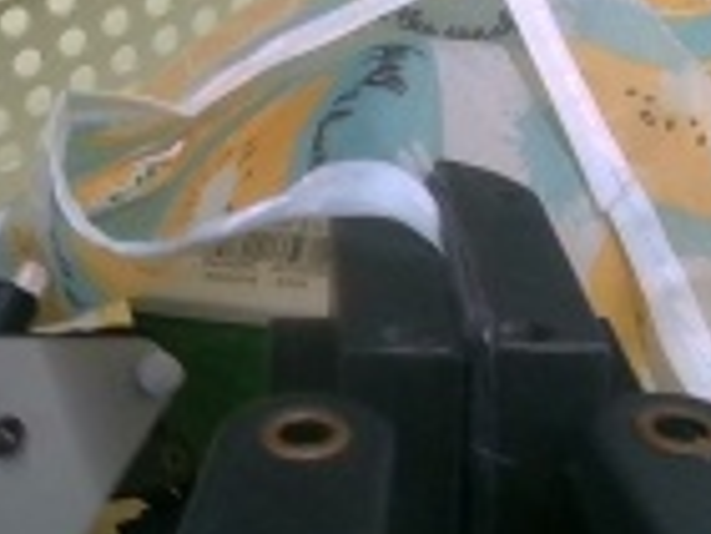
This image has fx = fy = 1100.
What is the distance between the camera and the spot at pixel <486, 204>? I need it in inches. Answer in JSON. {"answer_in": 4.4}
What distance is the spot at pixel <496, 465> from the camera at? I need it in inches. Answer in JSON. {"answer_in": 3.2}
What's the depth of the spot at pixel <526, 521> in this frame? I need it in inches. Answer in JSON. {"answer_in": 3.2}
